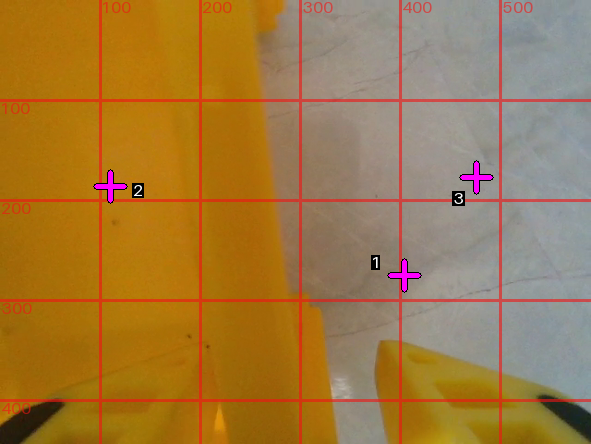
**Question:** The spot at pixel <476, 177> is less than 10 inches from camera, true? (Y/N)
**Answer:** Y

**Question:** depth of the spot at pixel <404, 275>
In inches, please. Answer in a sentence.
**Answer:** The camera sees the spot at pixel <404, 275> at a depth of 4.7 inches.

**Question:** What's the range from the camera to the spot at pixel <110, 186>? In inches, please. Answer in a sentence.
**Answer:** Seen from the camera, the spot at pixel <110, 186> lies at a depth of 4.3 inches.

